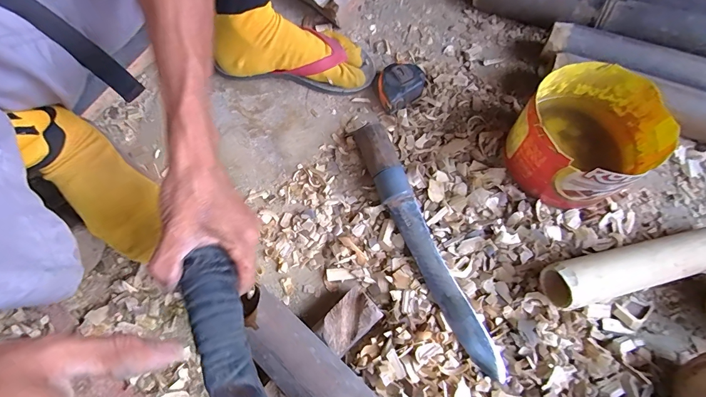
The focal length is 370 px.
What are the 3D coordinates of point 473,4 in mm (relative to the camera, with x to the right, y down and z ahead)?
(191, -307, 581)

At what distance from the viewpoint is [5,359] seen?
6.00 inches

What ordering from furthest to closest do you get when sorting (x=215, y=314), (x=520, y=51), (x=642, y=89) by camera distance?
(x=520, y=51), (x=642, y=89), (x=215, y=314)

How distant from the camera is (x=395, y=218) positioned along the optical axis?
0.445 meters

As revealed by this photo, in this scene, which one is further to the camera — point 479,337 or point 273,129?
point 273,129

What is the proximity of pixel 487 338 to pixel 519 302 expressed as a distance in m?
0.056

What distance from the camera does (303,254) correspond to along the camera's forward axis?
45.2 cm

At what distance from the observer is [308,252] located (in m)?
0.453

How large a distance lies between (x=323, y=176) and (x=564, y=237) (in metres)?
0.307

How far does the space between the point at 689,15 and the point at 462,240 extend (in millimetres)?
413

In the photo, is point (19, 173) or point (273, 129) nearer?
point (19, 173)

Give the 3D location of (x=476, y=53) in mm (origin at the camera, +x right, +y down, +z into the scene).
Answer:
(186, -217, 551)

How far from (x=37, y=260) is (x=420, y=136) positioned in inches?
16.30

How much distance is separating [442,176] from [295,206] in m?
0.194

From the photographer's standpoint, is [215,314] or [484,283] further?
[484,283]

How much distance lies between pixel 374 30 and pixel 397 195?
0.297m

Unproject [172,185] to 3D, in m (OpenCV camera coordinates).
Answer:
(-0.131, -0.010, 0.266)

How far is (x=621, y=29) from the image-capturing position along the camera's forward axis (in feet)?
1.602

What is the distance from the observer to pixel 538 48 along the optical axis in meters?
0.555

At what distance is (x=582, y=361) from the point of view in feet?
1.275

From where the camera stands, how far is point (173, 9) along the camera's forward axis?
0.876ft

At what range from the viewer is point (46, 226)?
0.246 metres

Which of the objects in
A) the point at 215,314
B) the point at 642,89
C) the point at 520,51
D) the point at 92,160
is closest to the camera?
the point at 215,314
